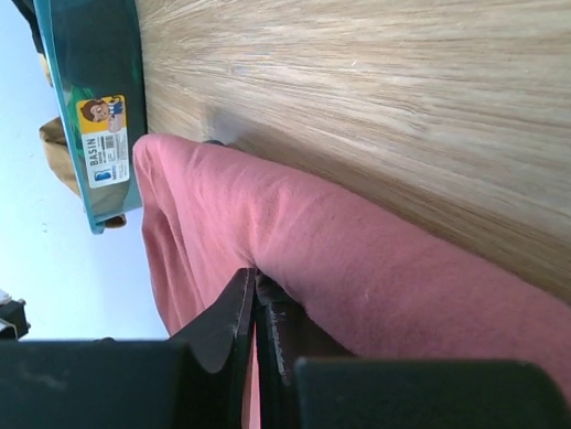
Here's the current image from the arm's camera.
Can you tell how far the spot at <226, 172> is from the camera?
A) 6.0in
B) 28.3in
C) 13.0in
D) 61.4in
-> A) 6.0in
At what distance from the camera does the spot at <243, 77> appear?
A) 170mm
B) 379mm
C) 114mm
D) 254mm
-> A) 170mm
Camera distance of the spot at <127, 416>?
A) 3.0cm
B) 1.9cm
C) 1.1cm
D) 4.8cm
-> A) 3.0cm
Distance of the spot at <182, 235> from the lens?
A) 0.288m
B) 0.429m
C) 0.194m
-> C) 0.194m
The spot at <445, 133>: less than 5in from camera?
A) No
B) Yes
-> B) Yes
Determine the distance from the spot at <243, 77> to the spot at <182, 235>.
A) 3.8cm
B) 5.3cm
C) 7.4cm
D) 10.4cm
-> C) 7.4cm
